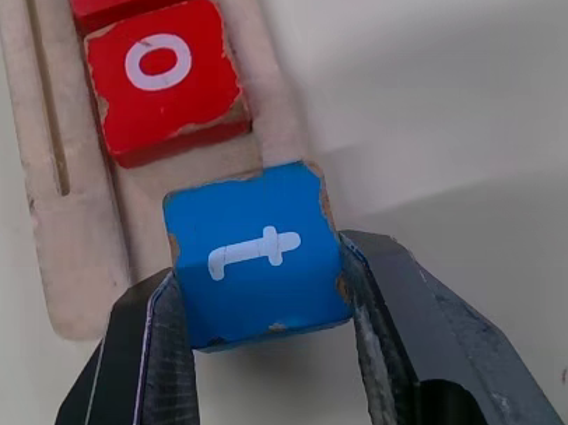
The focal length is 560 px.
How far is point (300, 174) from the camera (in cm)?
9.6
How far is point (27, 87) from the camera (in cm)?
11.9
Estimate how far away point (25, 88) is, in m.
0.119
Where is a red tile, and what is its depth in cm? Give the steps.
Pixel: (164, 73)
Edge pixels: (97, 102), (231, 62)
Span in the image = √((231 − 97)² + (102 − 62)²) = 140 px
True span ≈ 2.8 cm
Depth = focal length × true span ÷ span in the image = 560 × 2.8 ÷ 140 = 11.2 cm
